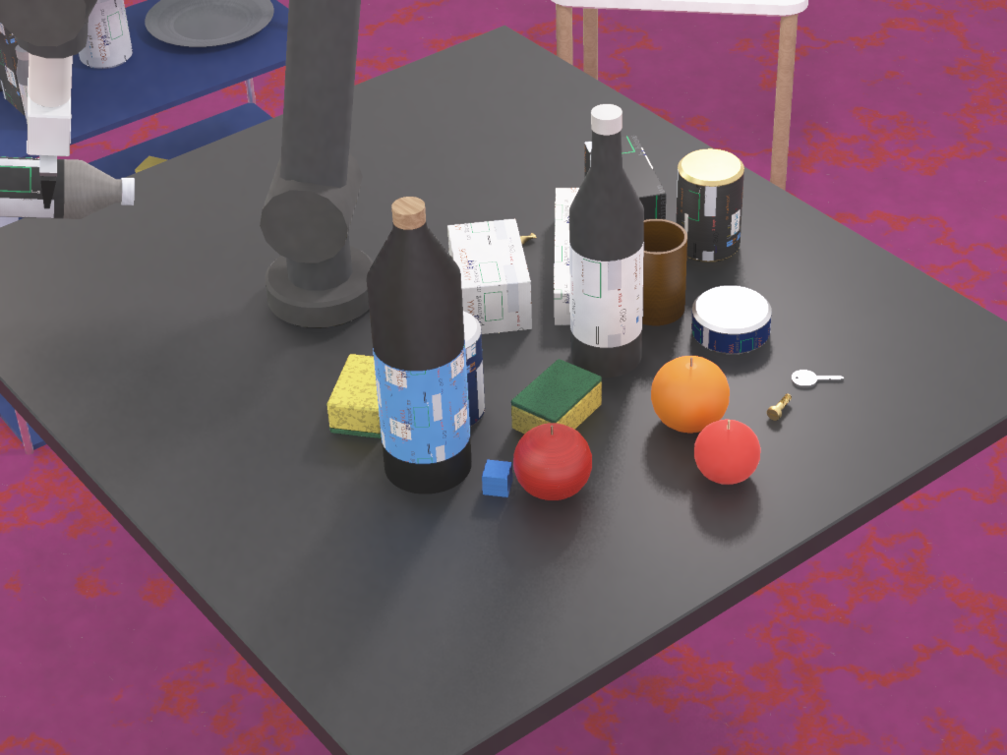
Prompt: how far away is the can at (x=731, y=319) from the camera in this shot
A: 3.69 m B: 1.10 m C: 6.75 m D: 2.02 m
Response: D

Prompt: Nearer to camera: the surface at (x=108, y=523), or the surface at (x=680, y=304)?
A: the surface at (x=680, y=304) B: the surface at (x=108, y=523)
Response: A

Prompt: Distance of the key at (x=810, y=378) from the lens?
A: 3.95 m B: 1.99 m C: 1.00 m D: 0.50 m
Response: B

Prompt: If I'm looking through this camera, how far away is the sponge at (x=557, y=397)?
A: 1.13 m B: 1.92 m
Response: B

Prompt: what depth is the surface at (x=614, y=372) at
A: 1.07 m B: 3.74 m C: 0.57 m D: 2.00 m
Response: D

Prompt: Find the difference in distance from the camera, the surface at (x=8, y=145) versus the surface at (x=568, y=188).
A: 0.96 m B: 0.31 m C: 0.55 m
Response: C

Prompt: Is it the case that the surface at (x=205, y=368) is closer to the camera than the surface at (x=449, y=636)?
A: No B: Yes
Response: A

